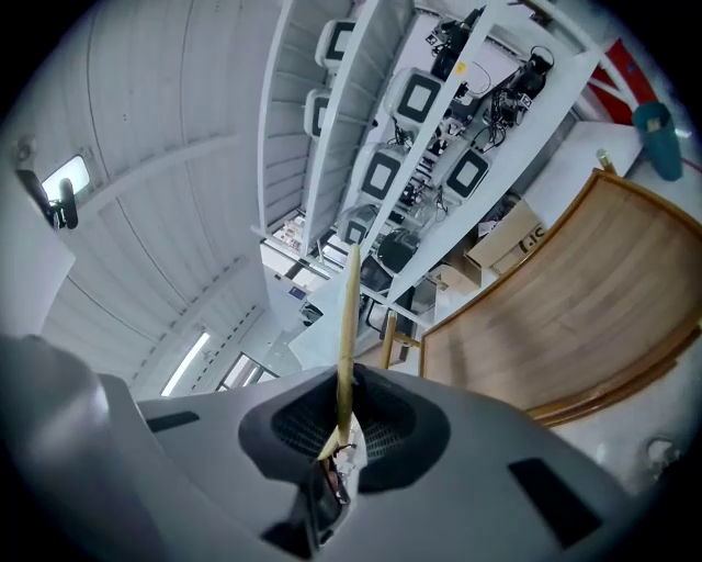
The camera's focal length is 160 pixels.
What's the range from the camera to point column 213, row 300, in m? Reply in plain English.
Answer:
The distance between the camera and point column 213, row 300 comes out to 2.12 metres.
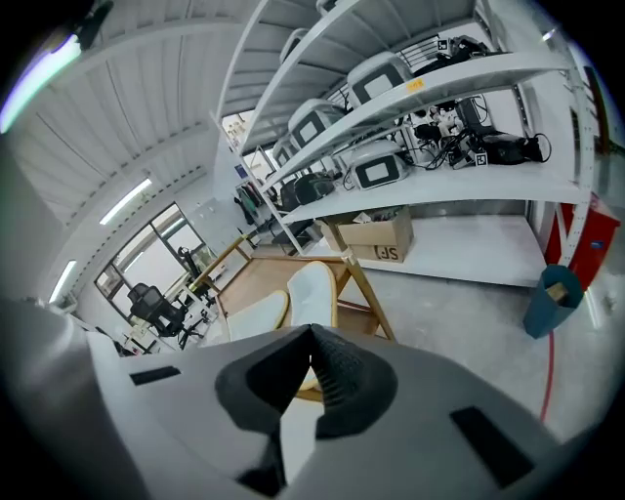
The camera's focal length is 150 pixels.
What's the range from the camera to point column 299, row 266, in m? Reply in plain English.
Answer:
The distance between the camera and point column 299, row 266 comes out to 0.43 metres.
